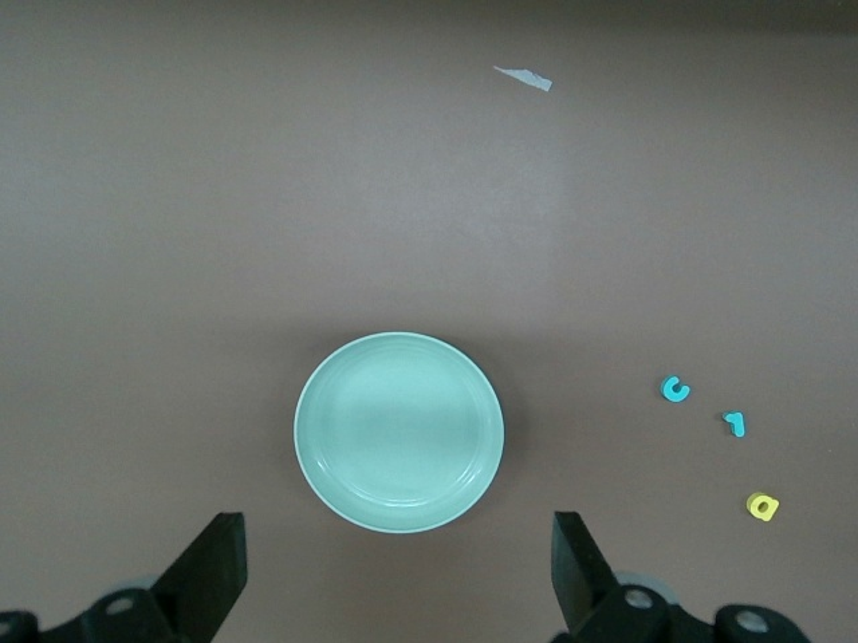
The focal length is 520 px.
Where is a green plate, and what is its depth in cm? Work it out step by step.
Position in the image: (400, 421)
Edge pixels: (295, 432), (503, 432)
Size in pixels = 503 - 295 = 208 px
Actual size ≈ 19.7 cm
Depth = focal length · actual size / size in pixels = 520 · 19.7 / 208 = 49.2 cm
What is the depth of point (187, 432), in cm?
52.0
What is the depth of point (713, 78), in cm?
46.5
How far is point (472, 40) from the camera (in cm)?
46.5
